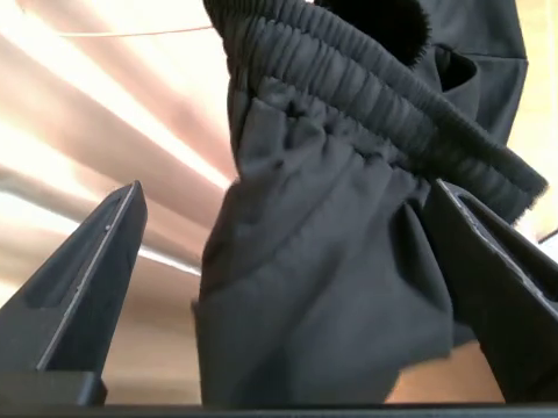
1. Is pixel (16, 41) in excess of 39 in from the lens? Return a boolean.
false
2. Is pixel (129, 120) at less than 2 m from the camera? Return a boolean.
true
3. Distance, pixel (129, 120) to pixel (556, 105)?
~1204 mm
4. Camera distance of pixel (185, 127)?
~798 mm
